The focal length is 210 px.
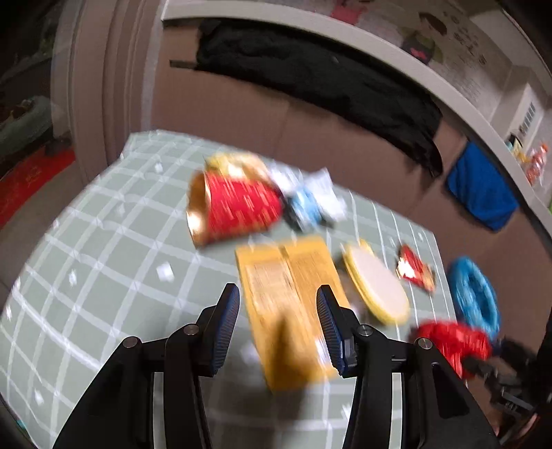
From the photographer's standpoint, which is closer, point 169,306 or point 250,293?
point 169,306

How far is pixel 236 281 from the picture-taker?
7.71 inches

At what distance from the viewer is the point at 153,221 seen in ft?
0.681

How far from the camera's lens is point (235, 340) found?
6.23 inches

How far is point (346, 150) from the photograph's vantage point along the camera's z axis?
0.509 meters

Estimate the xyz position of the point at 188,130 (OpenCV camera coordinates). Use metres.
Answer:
(-0.295, -0.345, 0.604)

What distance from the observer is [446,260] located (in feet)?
1.958

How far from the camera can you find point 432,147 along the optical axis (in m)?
0.400

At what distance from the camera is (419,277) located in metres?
0.263

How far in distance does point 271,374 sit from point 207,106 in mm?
664

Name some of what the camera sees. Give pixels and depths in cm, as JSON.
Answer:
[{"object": "flat yellow packet", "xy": [286, 294], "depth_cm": 19.4}]

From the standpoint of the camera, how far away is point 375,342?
66 millimetres

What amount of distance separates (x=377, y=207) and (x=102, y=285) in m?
0.423

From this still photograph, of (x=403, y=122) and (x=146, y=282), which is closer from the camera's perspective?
(x=146, y=282)

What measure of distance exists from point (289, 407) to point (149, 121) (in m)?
0.882

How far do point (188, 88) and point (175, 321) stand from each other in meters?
0.659

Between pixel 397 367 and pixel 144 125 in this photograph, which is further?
pixel 144 125

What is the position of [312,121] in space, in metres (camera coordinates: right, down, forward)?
(0.091, -0.289, 0.490)
